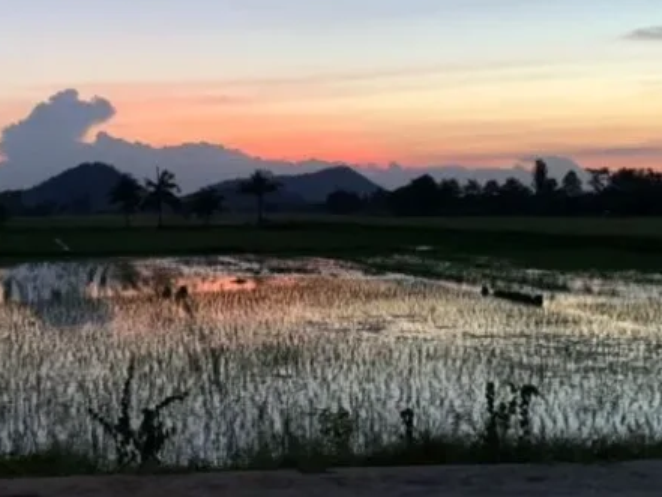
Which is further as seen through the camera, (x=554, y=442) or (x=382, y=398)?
(x=382, y=398)

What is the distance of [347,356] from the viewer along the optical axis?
55.7ft

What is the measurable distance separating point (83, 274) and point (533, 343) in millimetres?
22379

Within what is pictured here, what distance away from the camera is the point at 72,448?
965cm

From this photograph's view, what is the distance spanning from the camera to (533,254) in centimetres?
4783

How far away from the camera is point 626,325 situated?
21843 mm

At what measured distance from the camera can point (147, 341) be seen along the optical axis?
19183mm

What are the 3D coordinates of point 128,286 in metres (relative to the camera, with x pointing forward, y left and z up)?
(33.24, 5.35, -1.00)

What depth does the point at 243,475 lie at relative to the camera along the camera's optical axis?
7.70 meters

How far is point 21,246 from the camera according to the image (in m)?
57.7

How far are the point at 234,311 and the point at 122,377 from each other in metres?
10.2

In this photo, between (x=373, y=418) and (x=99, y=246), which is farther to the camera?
(x=99, y=246)

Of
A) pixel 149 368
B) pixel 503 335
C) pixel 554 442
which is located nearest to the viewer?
pixel 554 442

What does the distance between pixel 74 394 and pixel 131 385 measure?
817mm

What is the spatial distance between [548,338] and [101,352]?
6814mm

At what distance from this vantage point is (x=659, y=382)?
14852mm

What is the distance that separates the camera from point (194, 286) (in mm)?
33112

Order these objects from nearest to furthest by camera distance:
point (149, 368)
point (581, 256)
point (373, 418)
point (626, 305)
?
1. point (373, 418)
2. point (149, 368)
3. point (626, 305)
4. point (581, 256)

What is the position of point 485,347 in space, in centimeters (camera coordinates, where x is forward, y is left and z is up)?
(1835, -218, -140)

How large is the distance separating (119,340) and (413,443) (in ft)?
37.4

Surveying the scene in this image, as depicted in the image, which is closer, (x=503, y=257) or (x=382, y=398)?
(x=382, y=398)

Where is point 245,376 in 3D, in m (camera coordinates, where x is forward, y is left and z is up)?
(14.86, 1.01, -1.49)

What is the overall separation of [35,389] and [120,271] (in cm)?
2655
